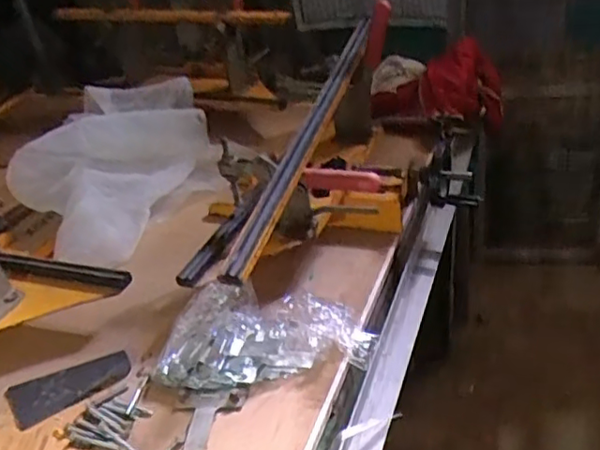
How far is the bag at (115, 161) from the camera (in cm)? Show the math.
Endpoints: (23, 204), (188, 78)
Real size ~ 37.6 cm
Apparent size = sqrt((188 - 23)**2 + (204 - 78)**2) = 208 px
Focal length ~ 600 px
Depth = focal length * real size / apparent size = 600 * 37.6 / 208 = 108.5 cm
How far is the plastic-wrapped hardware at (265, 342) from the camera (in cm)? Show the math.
Endpoints: (167, 337), (377, 337)
Real size ~ 25.9 cm
Apparent size = 377 - 167 = 210 px
Depth = focal length * real size / apparent size = 600 * 25.9 / 210 = 74.0 cm
